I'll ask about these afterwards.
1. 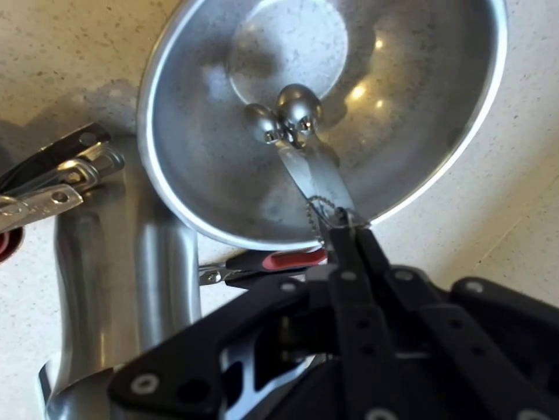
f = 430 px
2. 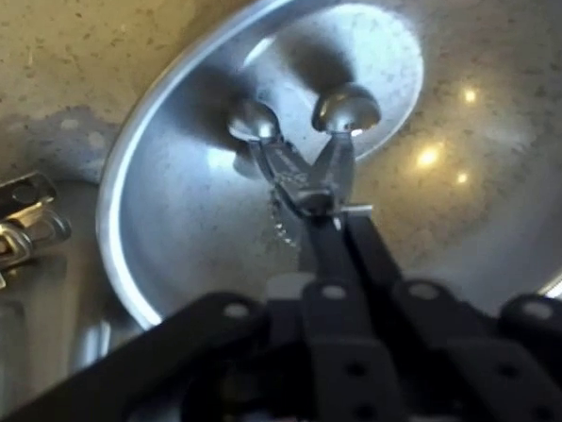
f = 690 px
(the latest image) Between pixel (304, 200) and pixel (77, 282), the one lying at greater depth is pixel (77, 282).
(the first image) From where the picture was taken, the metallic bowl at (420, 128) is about 289 mm away.
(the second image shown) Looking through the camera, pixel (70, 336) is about 252 mm away.
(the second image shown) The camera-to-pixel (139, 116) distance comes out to 195 mm.
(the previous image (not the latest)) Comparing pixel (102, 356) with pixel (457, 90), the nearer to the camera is pixel (102, 356).
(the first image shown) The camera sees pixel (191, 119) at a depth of 254 mm.
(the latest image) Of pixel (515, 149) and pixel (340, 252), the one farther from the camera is pixel (515, 149).
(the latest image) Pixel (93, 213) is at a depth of 284 mm.
